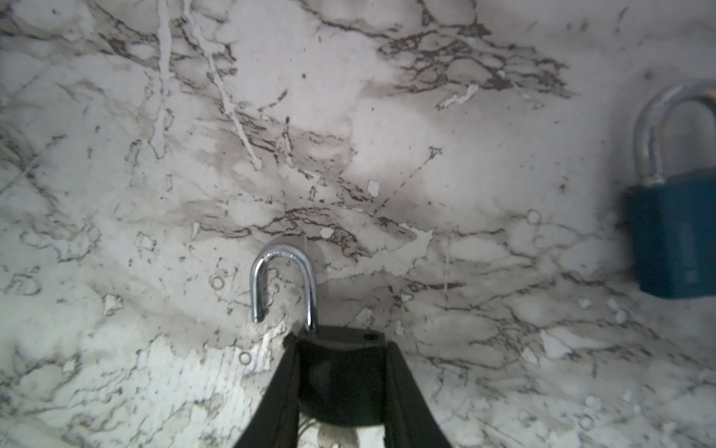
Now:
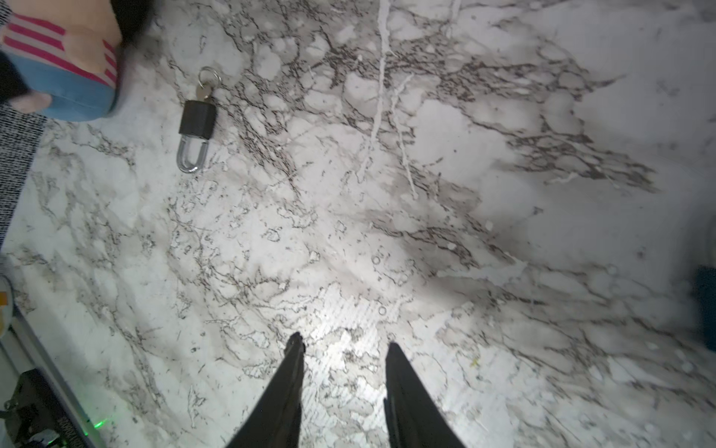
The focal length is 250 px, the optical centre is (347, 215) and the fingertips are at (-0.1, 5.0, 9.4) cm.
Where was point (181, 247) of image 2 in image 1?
out of view
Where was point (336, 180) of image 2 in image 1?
[117, 161]
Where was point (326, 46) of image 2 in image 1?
out of view
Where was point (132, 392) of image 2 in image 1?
out of view
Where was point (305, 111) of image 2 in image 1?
[22, 36]
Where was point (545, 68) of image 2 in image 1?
out of view
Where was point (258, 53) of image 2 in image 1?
out of view
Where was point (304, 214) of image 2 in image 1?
[75, 234]
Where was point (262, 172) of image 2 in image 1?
out of view
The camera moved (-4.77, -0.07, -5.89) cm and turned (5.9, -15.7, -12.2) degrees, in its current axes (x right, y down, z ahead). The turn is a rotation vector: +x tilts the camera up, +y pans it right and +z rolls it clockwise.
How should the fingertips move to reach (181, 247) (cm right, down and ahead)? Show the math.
Match in image 1: out of view, so can't triangulate
Depth ≈ 22.5 cm
Right of the camera = (x − centre x) × depth ÷ focal length = (181 − 347) × 22.5 ÷ 250 = -14.9 cm
Down from the camera = (y − centre y) × depth ÷ focal length = (247 − 215) × 22.5 ÷ 250 = 2.9 cm
From the fingertips = (right, down, depth) − fingertips = (-14.9, 2.9, 22.5) − (-0.1, 5.0, 9.4) = (-14.8, -2.1, 13.1) cm
Would closing now pinch that exact spot? no
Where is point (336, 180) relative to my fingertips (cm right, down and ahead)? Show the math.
Match in image 1: (117, 161)
Lens distortion: small
With the camera's turn undone = (117, 161) rotated by (-5.9, 15.7, 12.2) degrees = (233, 162)
Shift in x = 233 − 336 = -103 px
Pixels from centre = 233 − 347 = -114 px
Depth = (focal length × move right − pixels from centre × move ahead) ÷ shift = (250 × (-4.77) − (-114) × (-5.89)) ÷ (-103) = (-1192.5 − 671.46) ÷ (-103) = -1863.96 ÷ (-103) = 18.1 cm
Right of the camera ≈ -0.8 cm
Down from the camera ≈ -2.3 cm
From the fingertips = (right, down, depth) − fingertips = (-0.8, -2.3, 18.1) − (-0.1, 5.0, 9.4) = (-0.7, -7.3, 8.7) cm
Would closing now pinch that exact spot? no
